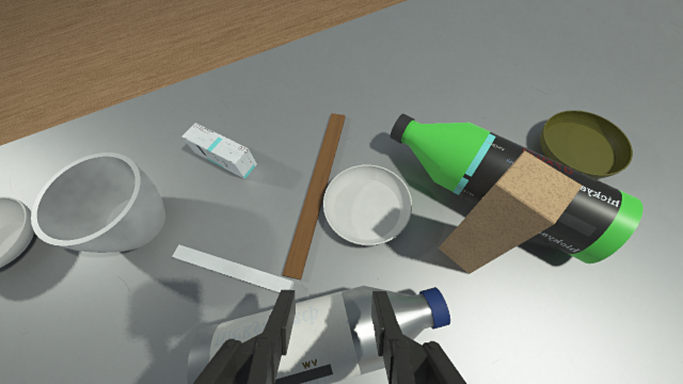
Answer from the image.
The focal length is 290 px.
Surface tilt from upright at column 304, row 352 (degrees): 78 degrees
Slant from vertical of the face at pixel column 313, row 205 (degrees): 89 degrees
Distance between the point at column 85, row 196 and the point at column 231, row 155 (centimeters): 15.0cm
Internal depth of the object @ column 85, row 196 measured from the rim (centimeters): 6.0cm
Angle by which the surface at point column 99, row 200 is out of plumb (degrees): 17 degrees
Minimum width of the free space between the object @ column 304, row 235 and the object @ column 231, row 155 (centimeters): 7.1cm
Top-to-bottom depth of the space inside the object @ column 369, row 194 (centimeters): 1.5cm
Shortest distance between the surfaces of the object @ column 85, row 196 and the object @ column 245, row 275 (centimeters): 2.9cm
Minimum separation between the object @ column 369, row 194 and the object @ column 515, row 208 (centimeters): 3.7cm
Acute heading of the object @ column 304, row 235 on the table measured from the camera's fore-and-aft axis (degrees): 17 degrees
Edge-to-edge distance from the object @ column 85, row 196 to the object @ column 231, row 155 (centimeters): 5.7cm
